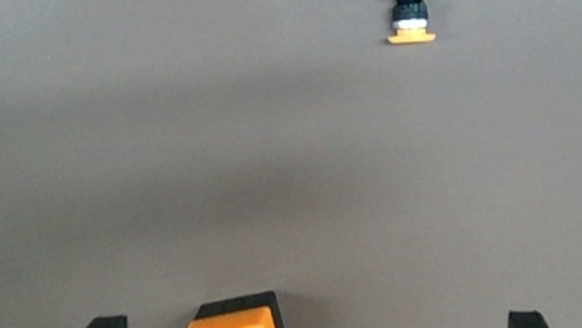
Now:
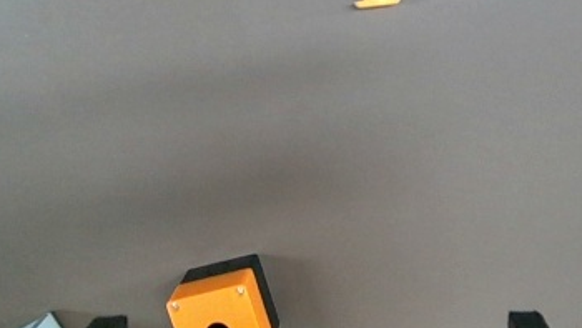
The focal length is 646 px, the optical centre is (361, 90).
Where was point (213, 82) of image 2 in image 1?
[238, 112]
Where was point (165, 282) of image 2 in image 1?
[178, 317]
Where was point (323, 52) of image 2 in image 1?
[352, 86]
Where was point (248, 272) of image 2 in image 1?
[265, 310]
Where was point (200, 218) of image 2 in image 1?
[217, 252]
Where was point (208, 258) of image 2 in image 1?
[223, 294]
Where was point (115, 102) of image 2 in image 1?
[136, 129]
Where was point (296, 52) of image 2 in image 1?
[325, 85]
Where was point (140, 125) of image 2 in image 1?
[160, 154]
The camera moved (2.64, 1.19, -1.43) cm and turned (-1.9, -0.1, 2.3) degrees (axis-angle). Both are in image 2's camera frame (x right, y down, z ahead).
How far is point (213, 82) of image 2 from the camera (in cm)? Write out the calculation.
Match in image 1: (238, 112)
Lens distortion: small
Without the rotation = (238, 112) rotated by (1.9, 0.1, -2.3) degrees = (240, 95)
Parallax in x = 240 - 213 = 27 px
Pixels from centre = 240 - 361 = -121 px
Depth = (focal length * move right - pixels from centre * move ahead) / parallax = (646 * 2.64 - (-121) * (-1.43)) / 27 = (1705.44 - 173.03) / 27 = 1532.41 / 27 = 56.8 cm
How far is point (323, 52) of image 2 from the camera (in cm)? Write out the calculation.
Match in image 1: (352, 86)
Lens distortion: small
Without the rotation = (352, 86) rotated by (1.9, 0.1, -2.3) degrees = (353, 65)
Parallax in x = 353 - 323 = 30 px
Pixels from centre = 353 - 361 = -8 px
Depth = (focal length * move right - pixels from centre * move ahead) / parallax = (646 * 2.64 - (-8) * (-1.43)) / 30 = (1705.44 - 11.44) / 30 = 1694 / 30 = 56.5 cm
